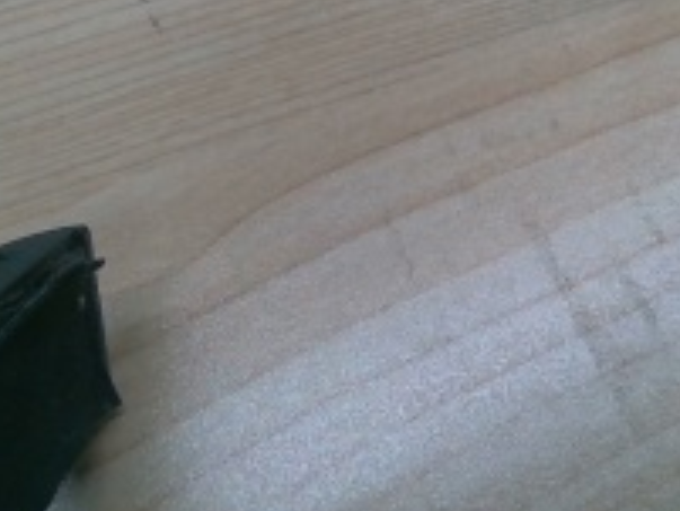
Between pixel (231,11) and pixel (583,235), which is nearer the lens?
Pixel (583,235) sits closer.

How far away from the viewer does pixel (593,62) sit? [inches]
4.5 in or so.

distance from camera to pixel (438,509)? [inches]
Its depth is about 3.6 in.

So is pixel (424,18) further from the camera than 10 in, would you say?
No

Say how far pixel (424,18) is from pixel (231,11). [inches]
approx 1.3 in

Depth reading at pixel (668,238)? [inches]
I'd estimate 4.0 in.

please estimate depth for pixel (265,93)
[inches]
4.6 in or so.

